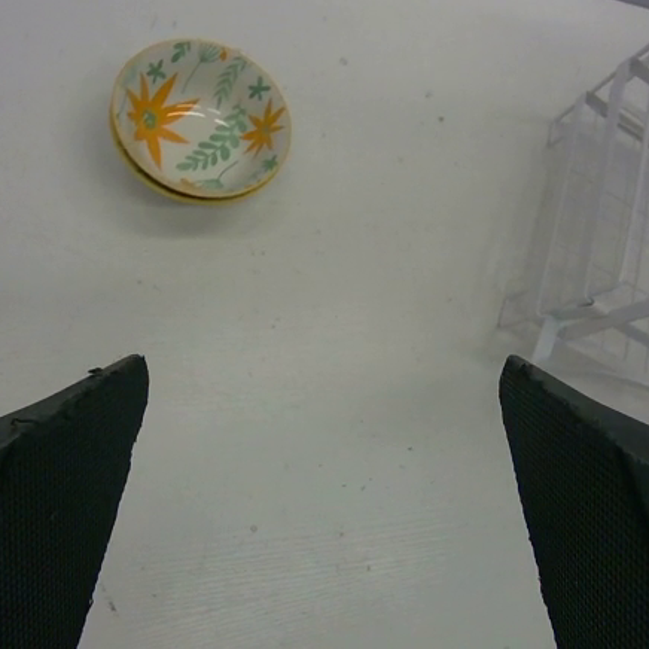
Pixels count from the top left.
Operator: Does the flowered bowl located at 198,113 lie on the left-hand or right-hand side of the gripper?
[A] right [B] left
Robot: [B]
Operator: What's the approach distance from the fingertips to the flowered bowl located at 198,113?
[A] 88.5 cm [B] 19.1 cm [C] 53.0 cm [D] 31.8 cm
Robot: [D]
